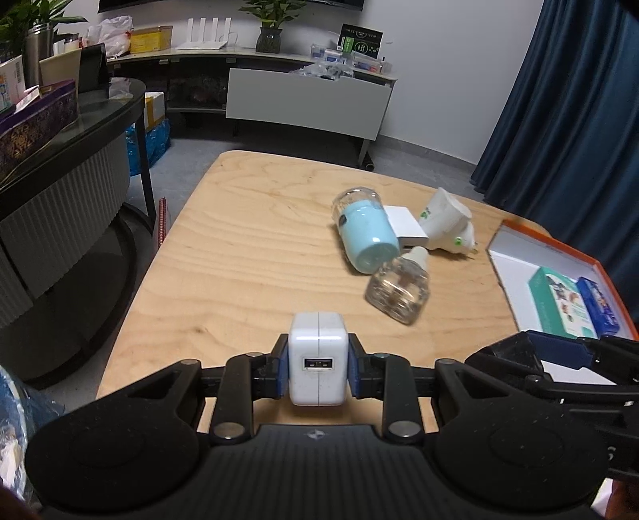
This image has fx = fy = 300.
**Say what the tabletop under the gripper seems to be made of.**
It seems to be made of light-coloured wood.

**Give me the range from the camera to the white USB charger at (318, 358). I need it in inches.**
Roughly 5.0 inches

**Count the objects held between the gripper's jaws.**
There is one object held between the jaws.

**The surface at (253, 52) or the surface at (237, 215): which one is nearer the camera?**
The surface at (237, 215)

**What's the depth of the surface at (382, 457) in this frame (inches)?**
Roughly 2.0 inches

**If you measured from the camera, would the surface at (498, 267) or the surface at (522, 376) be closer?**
The surface at (522, 376)

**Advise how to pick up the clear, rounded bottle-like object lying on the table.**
Grip it gently around its rounded body, since it looks smooth and could roll or slip.

